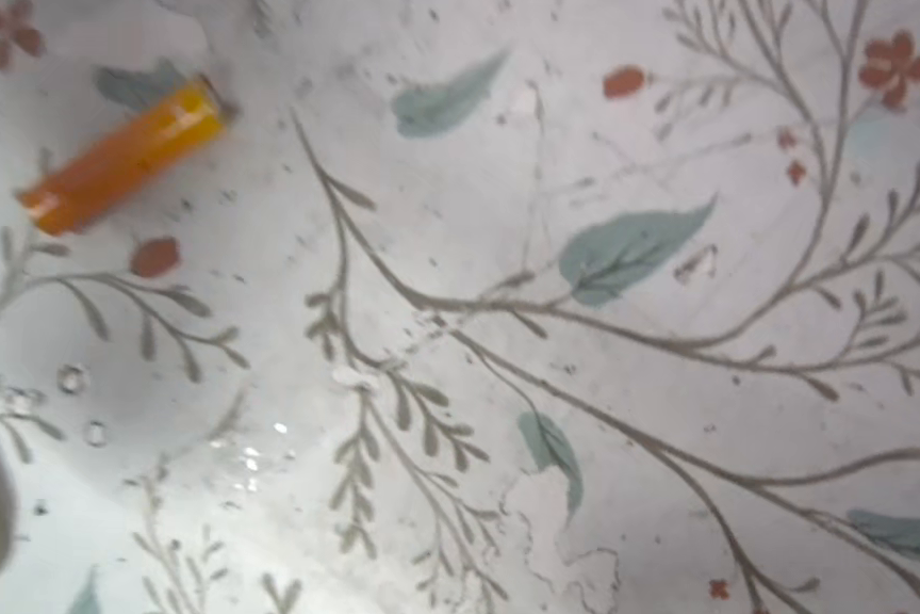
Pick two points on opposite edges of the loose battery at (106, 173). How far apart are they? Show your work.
Real size ≈ 4.3 cm
Edges: (34, 223), (215, 99)
Apparent size = sqrt((215 - 34)^2 + (223 - 99)^2) = 219 px
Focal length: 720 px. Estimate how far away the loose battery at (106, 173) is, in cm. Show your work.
Depth = focal length * real size / apparent size = 720 * 4.3 / 219 = 14.1 cm
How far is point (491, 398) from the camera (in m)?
0.143
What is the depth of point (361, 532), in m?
0.147
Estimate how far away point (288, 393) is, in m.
0.147
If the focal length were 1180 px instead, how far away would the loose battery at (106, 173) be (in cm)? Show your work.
Depth = focal length * real size / apparent size = 1180 * 4.3 / 219 = 23.2 cm
